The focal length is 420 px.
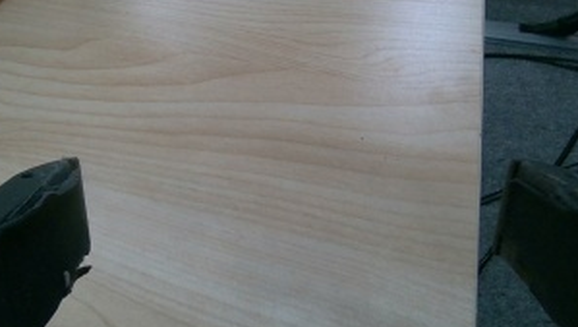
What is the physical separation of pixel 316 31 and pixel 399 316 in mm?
147

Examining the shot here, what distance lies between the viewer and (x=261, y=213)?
0.510 ft

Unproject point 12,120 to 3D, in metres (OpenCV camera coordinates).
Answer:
(-0.131, -0.020, 0.187)

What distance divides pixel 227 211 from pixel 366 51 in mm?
110

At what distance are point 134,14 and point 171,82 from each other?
69 millimetres

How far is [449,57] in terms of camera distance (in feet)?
0.678

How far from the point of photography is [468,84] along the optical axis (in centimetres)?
19.5

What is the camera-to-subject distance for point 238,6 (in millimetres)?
238

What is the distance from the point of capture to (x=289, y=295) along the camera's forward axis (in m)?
0.138

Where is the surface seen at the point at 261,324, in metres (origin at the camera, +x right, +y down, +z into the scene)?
(-0.009, 0.050, 0.132)

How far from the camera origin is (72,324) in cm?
13.2

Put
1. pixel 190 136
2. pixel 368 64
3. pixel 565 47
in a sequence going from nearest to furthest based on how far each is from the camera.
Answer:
pixel 190 136, pixel 368 64, pixel 565 47

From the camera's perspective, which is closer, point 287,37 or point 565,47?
point 287,37

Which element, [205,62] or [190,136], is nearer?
[190,136]

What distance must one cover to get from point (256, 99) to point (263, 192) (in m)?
0.051

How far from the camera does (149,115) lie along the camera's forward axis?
0.187 metres

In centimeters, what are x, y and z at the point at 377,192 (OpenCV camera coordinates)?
(3.3, 1.1, 16.1)

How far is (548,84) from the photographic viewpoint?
3.109ft

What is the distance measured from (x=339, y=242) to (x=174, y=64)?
0.123 metres

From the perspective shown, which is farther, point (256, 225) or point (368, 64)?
point (368, 64)

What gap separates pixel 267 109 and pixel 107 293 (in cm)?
9.9

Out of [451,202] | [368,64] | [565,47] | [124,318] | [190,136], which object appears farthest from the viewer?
[565,47]

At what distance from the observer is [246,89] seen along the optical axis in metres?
0.195
